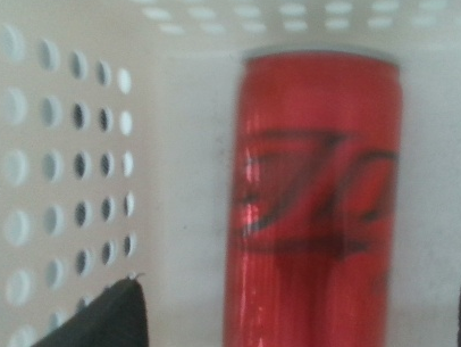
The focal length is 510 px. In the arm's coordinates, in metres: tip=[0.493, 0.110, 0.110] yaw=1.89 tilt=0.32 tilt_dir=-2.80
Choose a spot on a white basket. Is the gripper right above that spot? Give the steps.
White basket: at (24, 192)
Spot straight below the gripper: (299, 267)
Offset right in the image ≈ -0.072 m
Offset up in the image ≈ 0.030 m
Image right, in the arm's axes = (cos(yaw), sin(yaw)) = (cos(1.89), sin(1.89)) = (-0.314, 0.949)
Image up, in the arm's axes = (-sin(yaw), cos(yaw)) = (-0.949, -0.314)
Move = offset right · image right + offset up · image up = -0.072 · (-0.314, 0.949) + 0.030 · (-0.949, -0.314) = (-0.006, -0.078) m
Target = tip + move = (0.493, 0.110) + (-0.006, -0.078) = (0.487, 0.032) m
Length of the move = √((-0.006)² + (-0.078)²) = 0.078 m
Lined up (within 0.02 m)? 0.078 ≥ 0.02, so no
